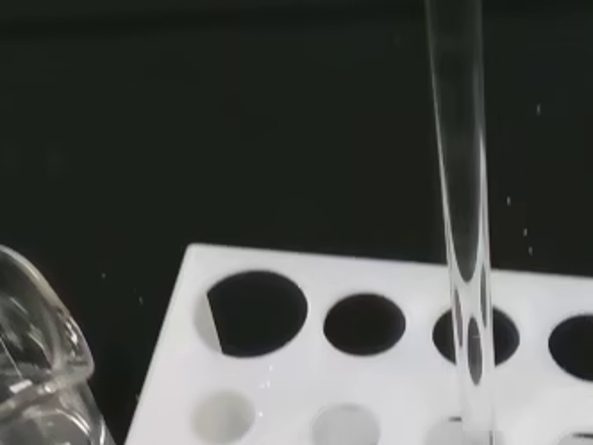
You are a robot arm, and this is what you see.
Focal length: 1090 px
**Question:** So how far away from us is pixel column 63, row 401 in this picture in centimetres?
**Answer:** 31.5 centimeters.

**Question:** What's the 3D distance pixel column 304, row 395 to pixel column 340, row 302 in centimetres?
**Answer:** 3.0 centimeters.

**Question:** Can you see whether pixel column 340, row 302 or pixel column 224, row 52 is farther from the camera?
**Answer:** Pixel column 224, row 52.

